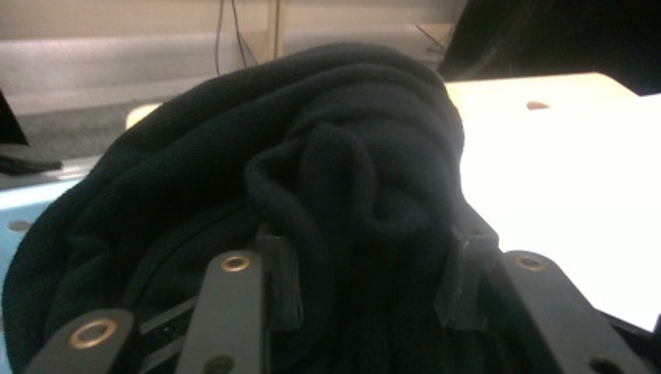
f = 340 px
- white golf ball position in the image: no white golf ball visible
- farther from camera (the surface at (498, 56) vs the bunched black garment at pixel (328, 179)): surface at (498, 56)
